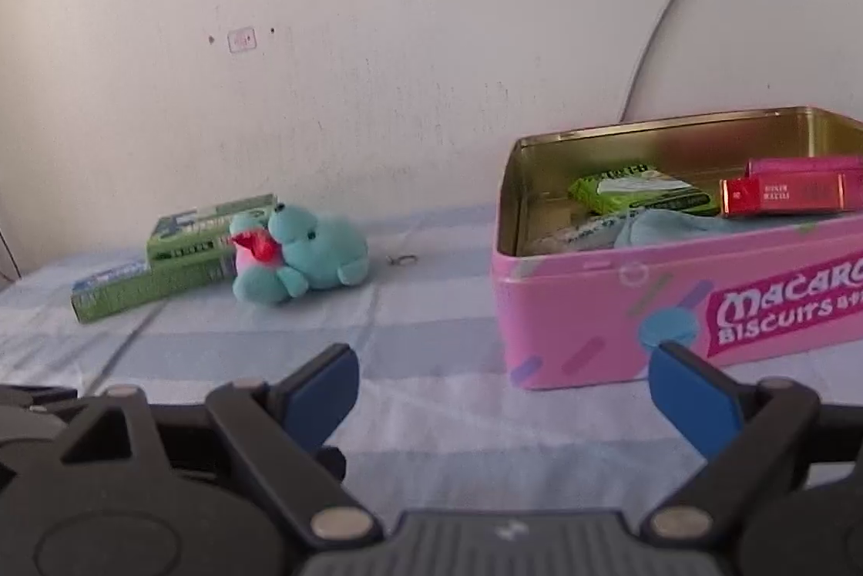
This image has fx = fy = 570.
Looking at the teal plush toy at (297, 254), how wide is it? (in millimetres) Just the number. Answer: 66
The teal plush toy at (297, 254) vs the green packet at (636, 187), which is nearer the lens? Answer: teal plush toy
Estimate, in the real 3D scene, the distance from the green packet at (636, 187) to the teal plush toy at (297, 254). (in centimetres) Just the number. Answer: 27.2
